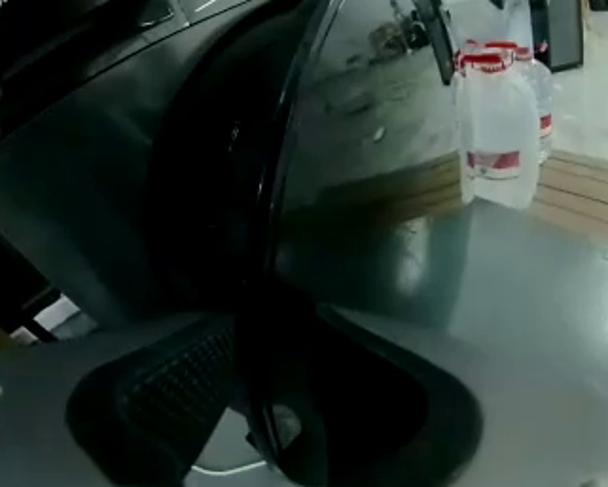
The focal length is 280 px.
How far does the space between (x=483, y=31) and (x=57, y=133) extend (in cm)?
149.2

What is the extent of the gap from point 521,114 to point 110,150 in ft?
3.001

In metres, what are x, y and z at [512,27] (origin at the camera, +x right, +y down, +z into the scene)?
(0.956, -0.878, 0.882)

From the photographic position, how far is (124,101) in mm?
159

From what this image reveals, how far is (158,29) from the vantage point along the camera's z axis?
146mm

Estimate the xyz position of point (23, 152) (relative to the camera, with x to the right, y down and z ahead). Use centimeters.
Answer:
(-18.9, -5.0, 13.5)

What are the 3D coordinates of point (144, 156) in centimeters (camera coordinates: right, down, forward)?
(-11.8, -6.0, 18.5)

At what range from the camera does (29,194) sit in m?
0.149

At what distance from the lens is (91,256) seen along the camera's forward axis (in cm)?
19.5

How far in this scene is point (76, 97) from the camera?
0.140 meters

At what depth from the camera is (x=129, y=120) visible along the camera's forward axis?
0.548ft

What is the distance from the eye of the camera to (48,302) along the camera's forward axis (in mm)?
1035

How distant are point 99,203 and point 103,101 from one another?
0.076m

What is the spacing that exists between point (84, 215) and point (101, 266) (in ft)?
0.150

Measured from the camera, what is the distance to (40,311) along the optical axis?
996 millimetres

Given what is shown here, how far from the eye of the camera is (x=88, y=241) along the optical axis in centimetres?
18.8

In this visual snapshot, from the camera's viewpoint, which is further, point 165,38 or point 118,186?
point 118,186

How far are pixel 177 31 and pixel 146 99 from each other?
0.055m

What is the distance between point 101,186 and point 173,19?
0.134m
